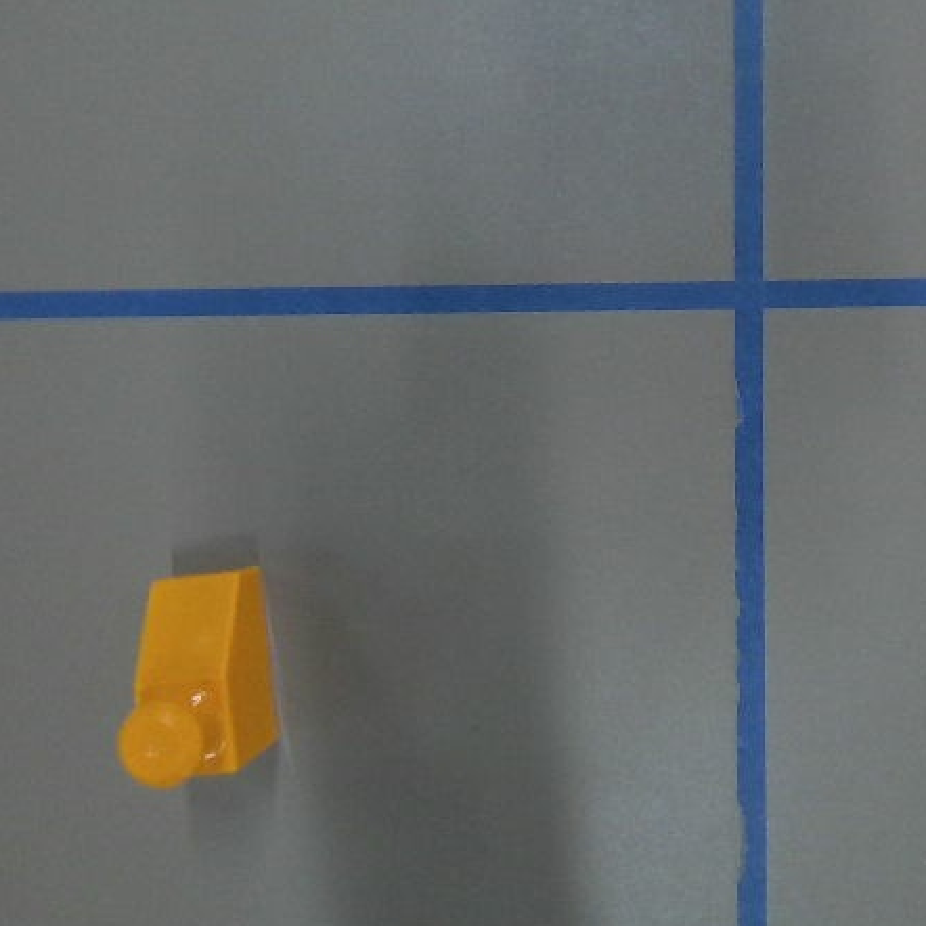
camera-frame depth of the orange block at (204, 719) 30 cm
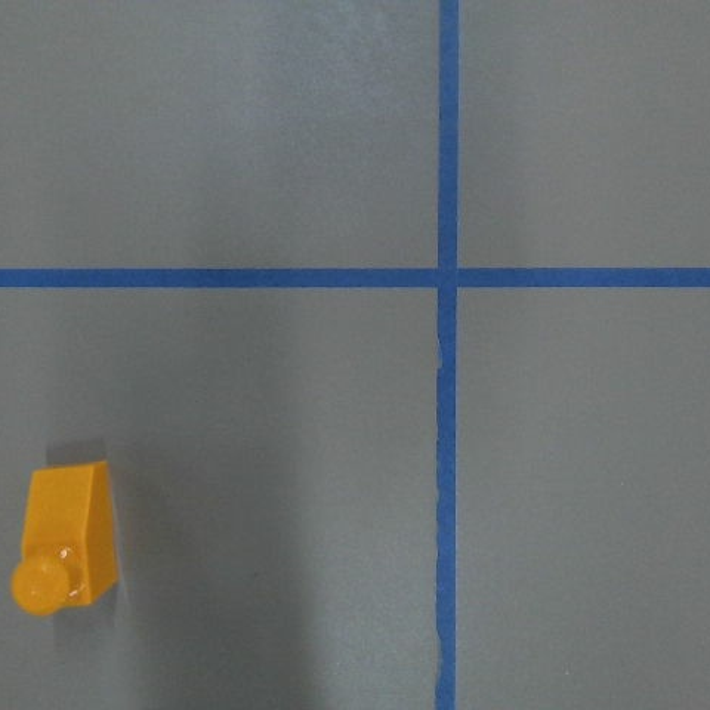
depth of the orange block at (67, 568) 31 cm
